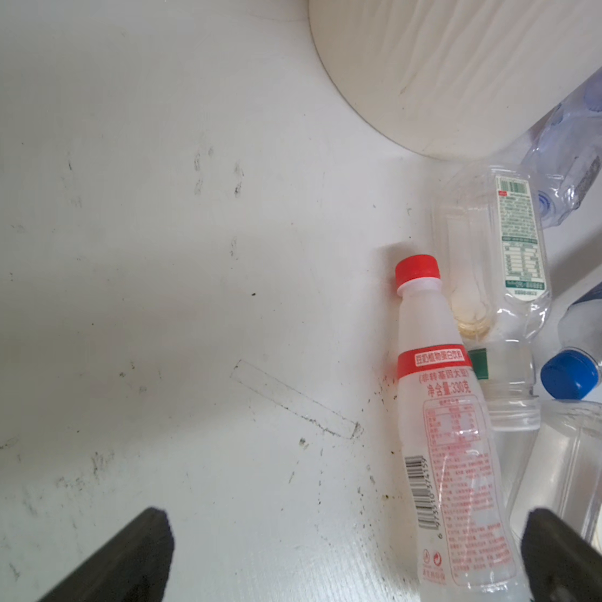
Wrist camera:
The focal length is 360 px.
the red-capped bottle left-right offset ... right: 0.056 meters
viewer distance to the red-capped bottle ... 0.192 meters
